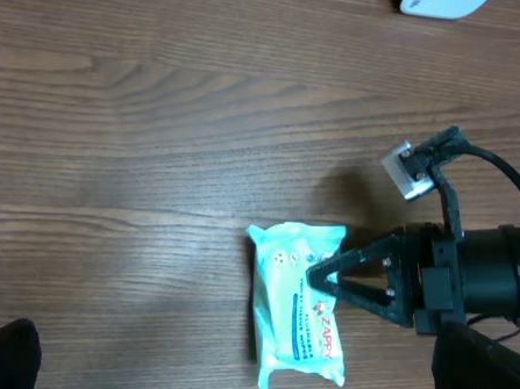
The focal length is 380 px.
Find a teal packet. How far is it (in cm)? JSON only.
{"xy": [297, 338], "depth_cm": 28.3}
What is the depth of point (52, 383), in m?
0.27
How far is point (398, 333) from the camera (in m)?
0.34
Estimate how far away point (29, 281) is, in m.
0.27
